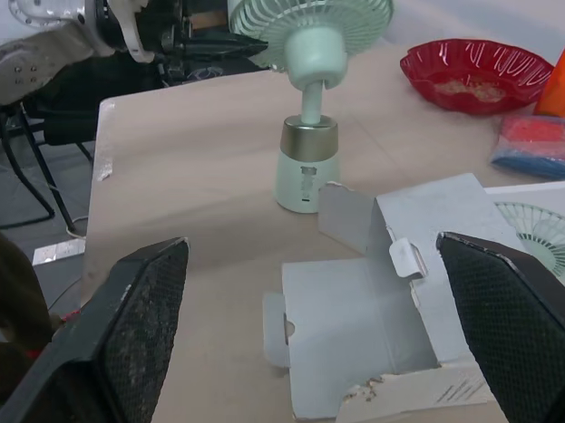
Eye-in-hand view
Measured point to point, the surface at [304, 231] and the surface at [217, 350] are 15.2 cm apart.
Measured point to point, the surface at [354, 216] and the surface at [460, 196] are 9.3 cm apart.
Measured point to point, the surface at [446, 45] and the surface at [493, 325] are 69.0 cm apart.
The camera sees the surface at [446, 45] at a depth of 63.2 cm.
Looking through the camera, the surface at [304, 231] is about 38.6 cm away.
